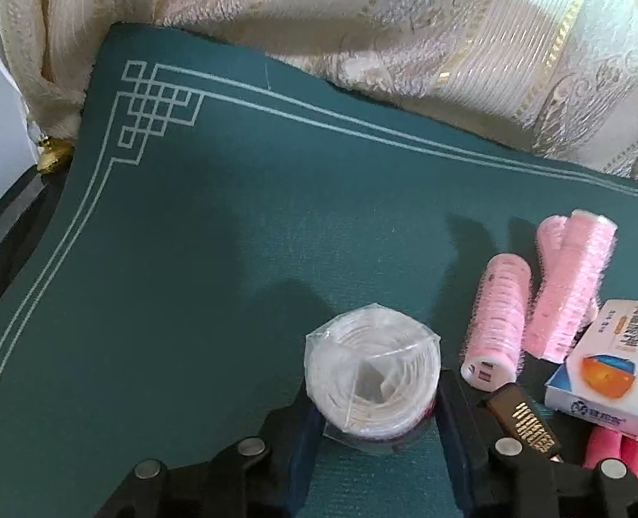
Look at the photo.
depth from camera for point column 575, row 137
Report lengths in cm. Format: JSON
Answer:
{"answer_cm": 26.4}
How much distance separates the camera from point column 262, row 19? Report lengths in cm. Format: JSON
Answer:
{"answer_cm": 21.6}
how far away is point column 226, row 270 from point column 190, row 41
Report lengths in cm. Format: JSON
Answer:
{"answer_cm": 18.8}
